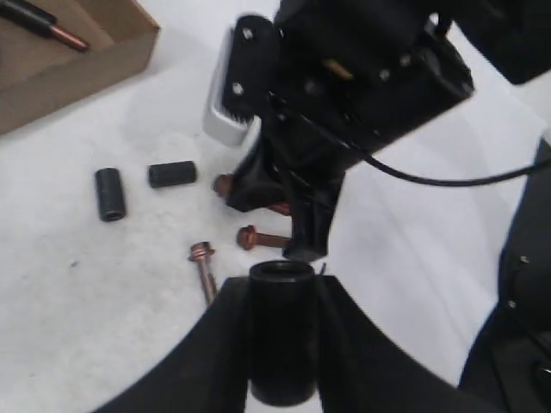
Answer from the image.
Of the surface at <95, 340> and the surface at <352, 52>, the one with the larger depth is the surface at <95, 340>.
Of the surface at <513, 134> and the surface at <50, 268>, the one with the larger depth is the surface at <513, 134>.
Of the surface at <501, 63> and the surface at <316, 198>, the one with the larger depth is the surface at <316, 198>.
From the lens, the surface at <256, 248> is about 13 inches away.
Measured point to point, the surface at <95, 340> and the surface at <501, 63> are 10 inches apart.
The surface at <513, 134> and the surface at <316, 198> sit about 19 inches from each other.
